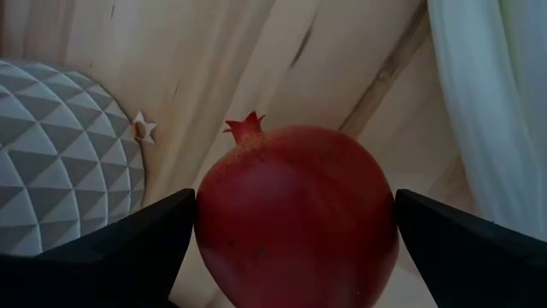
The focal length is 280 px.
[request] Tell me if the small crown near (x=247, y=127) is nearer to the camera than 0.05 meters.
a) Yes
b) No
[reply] b)
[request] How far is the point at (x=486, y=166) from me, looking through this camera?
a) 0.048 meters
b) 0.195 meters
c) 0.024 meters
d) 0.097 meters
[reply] d)
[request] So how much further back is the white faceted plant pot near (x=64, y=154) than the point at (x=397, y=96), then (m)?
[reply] 0.026 meters
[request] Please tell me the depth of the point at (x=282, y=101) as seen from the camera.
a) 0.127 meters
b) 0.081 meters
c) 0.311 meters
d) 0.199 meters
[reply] a)
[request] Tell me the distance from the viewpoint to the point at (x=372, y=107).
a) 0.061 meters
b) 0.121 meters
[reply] b)
